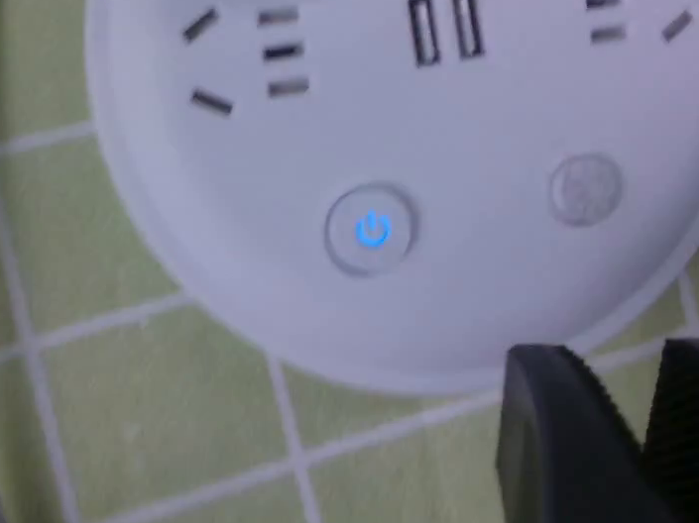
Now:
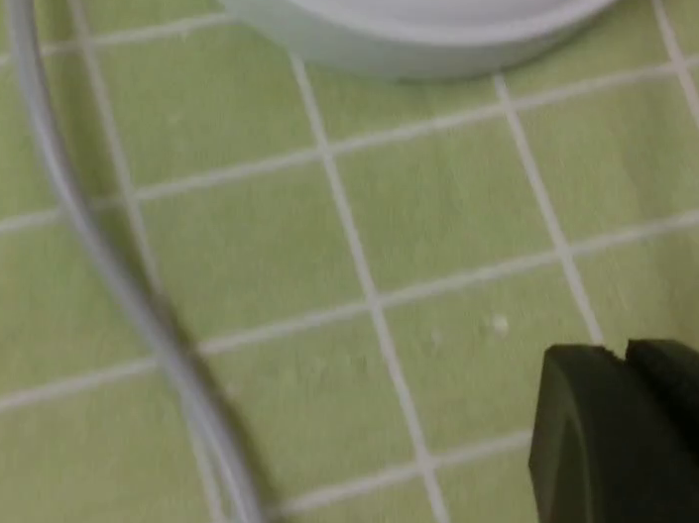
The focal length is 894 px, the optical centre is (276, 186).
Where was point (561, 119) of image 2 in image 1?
hidden
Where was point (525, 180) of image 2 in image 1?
hidden
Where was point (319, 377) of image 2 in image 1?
out of view
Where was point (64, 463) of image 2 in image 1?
out of view
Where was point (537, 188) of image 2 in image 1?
hidden
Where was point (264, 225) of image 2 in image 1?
out of view
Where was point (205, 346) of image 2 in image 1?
out of view
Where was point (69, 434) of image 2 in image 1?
out of view
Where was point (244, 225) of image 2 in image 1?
out of view
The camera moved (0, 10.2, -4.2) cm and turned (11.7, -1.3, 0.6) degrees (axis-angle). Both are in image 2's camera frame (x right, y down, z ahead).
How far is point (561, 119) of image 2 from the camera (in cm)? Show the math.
Match in image 1: hidden, so can't triangulate
Estimated depth ≈ 22.5 cm
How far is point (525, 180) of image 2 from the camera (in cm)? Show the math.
Match in image 1: hidden, so can't triangulate
Estimated depth ≈ 22.0 cm
